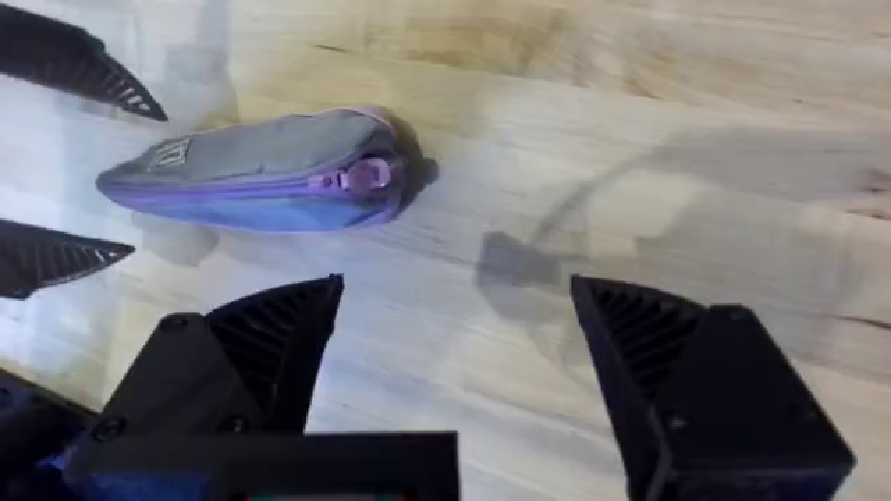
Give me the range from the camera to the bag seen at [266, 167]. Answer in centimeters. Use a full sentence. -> From where the picture was taken, the bag seen at [266, 167] is about 30.4 centimeters away.
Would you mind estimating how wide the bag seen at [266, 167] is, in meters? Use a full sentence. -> The physical width of the bag seen at [266, 167] comes out to 0.073 meters.
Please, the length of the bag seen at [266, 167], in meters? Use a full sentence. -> Physically, the bag seen at [266, 167] is about 0.219 meters in length.
